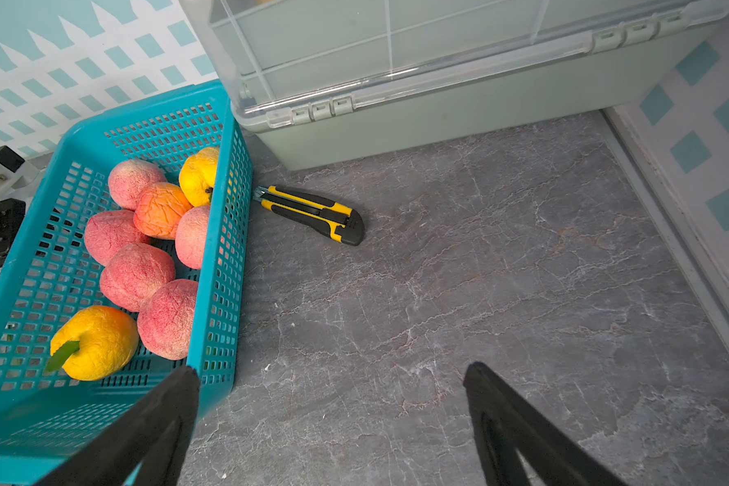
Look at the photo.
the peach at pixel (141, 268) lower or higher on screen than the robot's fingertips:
Higher.
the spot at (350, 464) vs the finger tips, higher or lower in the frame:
Lower.
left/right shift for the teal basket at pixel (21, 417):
Left: 30.4 centimetres.
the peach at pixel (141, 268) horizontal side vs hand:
Left.
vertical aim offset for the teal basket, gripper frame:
Down: 18.4 centimetres.
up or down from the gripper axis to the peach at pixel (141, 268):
Down.
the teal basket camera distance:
26.9 centimetres.
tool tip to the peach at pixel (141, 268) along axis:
19.0 centimetres.
